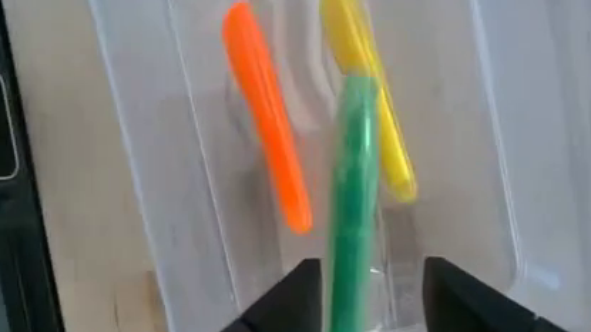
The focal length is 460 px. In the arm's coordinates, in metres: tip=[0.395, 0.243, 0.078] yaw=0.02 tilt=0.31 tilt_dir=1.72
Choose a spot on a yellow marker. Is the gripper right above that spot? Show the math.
Yellow marker: at (355, 42)
Going straight down, the gripper lands at: (365, 233)
Gap right in the picture ≈ -0.004 m
Gap up in the picture ≈ 0.075 m
Picture right, in the arm's axes = (cos(yaw), sin(yaw)) = (cos(0.02), sin(0.02)) = (1.000, 0.020)
Picture up, in the arm's axes = (-sin(yaw), cos(yaw)) = (-0.020, 1.000)
Move = gap right × picture right + gap up × picture up = -0.004 × (1.000, 0.020) + 0.075 × (-0.020, 1.000) = (-0.005, 0.075) m
New position = tip + move = (0.395, 0.243) + (-0.005, 0.075) = (0.390, 0.318) m
Distance to move = √((-0.005)² + 0.075²) = 0.075 m
Lined up (within 0.02 m)? 0.075 ≥ 0.02, so no
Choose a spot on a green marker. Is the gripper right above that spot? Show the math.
Green marker: at (351, 225)
Going straight down, the gripper lands at: (365, 233)
Gap right in the picture ≈ -0.006 m
Gap up in the picture ≈ 0.008 m
Picture right, in the arm's axes = (cos(yaw), sin(yaw)) = (cos(0.02), sin(0.02)) = (1.000, 0.020)
Picture up, in the arm's axes = (-sin(yaw), cos(yaw)) = (-0.020, 1.000)
Move = gap right × picture right + gap up × picture up = -0.006 × (1.000, 0.020) + 0.008 × (-0.020, 1.000) = (-0.006, 0.008) m
New position = tip + move = (0.395, 0.243) + (-0.006, 0.008) = (0.389, 0.251) m
Distance to move = √((-0.006)² + 0.008²) = 0.010 m
Lined up (within 0.02 m)? 0.010 < 0.02, so yes
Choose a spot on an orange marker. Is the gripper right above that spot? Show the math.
Orange marker: at (268, 110)
Going straight down, the gripper lands at: (365, 233)
Gap right in the picture ≈ -0.037 m
Gap up in the picture ≈ 0.048 m
Picture right, in the arm's axes = (cos(yaw), sin(yaw)) = (cos(0.02), sin(0.02)) = (1.000, 0.020)
Picture up, in the arm's axes = (-sin(yaw), cos(yaw)) = (-0.020, 1.000)
Move = gap right × picture right + gap up × picture up = -0.037 × (1.000, 0.020) + 0.048 × (-0.020, 1.000) = (-0.038, 0.047) m
New position = tip + move = (0.395, 0.243) + (-0.038, 0.047) = (0.357, 0.290) m
Distance to move = √((-0.038)² + 0.047²) = 0.060 m
Lined up (within 0.02 m)? 0.060 ≥ 0.02, so no
